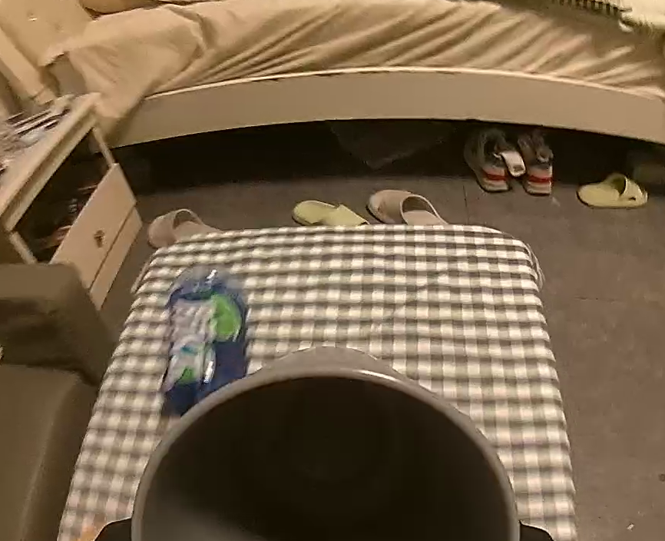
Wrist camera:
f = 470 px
Operator: How far away does pixel (x=24, y=478) sit from the point where this was shot?
Robot: About 53.5 centimetres.
Operator: Depth of pixel (x=61, y=256) from the viewer?
Robot: About 100.2 centimetres.
Operator: What distance is pixel (x=561, y=263) from the camera at?
Robot: About 109.9 centimetres.
Operator: Range to pixel (x=378, y=356)?
Robot: About 37.8 centimetres.
